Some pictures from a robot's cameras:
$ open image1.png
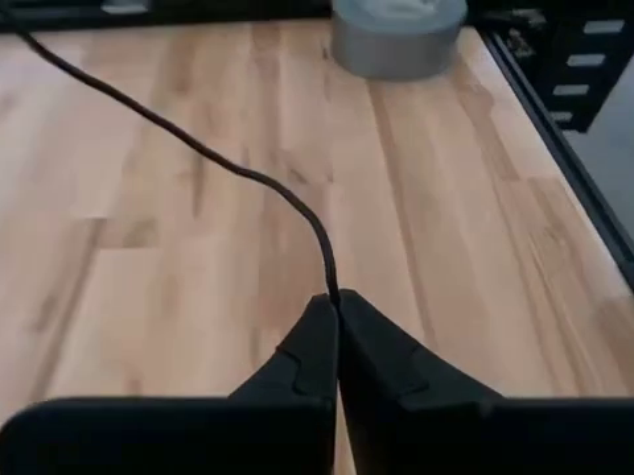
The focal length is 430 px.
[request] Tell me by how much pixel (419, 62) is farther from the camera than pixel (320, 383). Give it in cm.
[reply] Estimated 36.6 centimeters.
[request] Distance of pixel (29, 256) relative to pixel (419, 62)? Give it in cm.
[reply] 38.4 centimeters or so.
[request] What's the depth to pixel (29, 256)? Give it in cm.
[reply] Estimated at 29.8 centimeters.
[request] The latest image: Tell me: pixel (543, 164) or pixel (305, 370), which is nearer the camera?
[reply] Pixel (305, 370) is nearer.
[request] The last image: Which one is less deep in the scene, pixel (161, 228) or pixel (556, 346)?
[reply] I'd say pixel (556, 346).
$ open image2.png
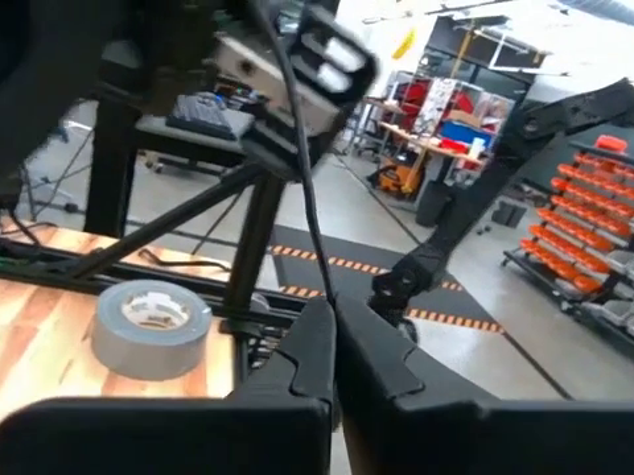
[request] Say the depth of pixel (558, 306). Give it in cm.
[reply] Around 353.4 centimeters.
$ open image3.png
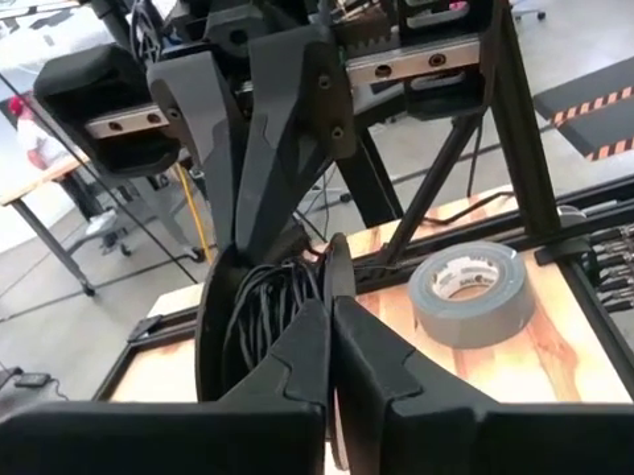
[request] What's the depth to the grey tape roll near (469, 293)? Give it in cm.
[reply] Its depth is about 51.4 centimeters.
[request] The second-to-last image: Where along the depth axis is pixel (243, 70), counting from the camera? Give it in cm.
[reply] About 14.6 centimeters.
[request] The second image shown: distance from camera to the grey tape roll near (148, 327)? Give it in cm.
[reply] I'd say 49.0 centimeters.
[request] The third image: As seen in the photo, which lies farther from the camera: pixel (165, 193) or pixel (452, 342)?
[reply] Pixel (165, 193) is more distant.
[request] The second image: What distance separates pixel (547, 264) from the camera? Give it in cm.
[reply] 366.4 centimeters from the camera.
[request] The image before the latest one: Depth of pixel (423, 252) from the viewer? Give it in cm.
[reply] Depth: 66.2 centimeters.
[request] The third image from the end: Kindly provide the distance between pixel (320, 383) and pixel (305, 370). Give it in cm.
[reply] ~0.4 centimeters
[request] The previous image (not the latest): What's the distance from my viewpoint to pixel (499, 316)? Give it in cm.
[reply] Roughly 296.7 centimeters.
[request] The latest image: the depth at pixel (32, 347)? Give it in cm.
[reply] The depth is 310.8 centimeters.
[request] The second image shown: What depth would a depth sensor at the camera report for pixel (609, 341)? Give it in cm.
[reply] Around 312.7 centimeters.
